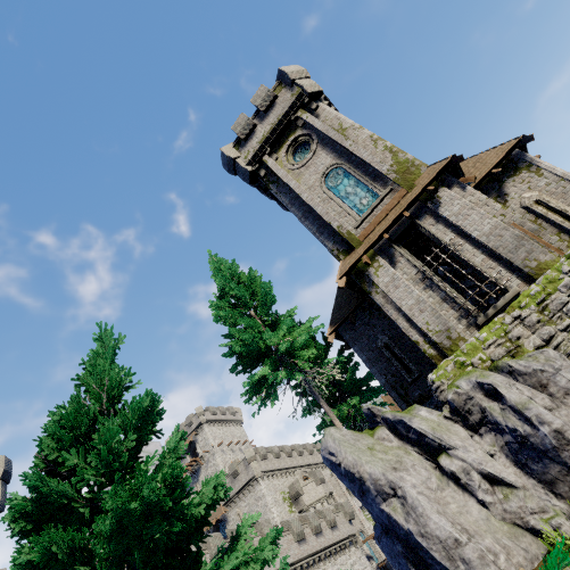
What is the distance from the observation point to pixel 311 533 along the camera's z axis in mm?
36212

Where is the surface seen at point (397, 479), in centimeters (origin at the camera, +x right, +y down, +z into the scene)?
(322, 559, 1058)

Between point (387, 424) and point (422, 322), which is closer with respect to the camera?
point (387, 424)

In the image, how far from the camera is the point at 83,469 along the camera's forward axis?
254 inches

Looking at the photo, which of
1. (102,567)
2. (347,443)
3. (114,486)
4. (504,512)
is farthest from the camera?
(347,443)

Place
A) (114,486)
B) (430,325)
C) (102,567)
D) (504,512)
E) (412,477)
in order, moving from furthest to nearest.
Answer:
(430,325), (412,477), (504,512), (114,486), (102,567)

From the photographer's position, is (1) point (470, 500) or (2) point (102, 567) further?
(1) point (470, 500)

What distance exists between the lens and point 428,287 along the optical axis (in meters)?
14.9

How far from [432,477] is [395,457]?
1181mm

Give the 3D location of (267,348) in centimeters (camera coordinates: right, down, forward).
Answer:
(-91, 325, 1859)

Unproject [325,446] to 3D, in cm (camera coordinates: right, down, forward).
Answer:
(151, 604, 1367)

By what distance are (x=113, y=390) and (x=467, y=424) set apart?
10.0 m

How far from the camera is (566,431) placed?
864 cm

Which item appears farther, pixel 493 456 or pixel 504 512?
pixel 493 456

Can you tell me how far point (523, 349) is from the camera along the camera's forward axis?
1192 cm

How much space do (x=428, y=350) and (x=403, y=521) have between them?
6.24 meters

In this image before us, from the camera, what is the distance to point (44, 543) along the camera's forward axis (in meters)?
4.87

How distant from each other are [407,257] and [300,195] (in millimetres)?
7254

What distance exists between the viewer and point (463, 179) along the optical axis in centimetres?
1644

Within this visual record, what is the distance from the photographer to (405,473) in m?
10.9

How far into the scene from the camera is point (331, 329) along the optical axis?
20.1m

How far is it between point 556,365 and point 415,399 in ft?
24.3

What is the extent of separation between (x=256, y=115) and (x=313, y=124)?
5.53m
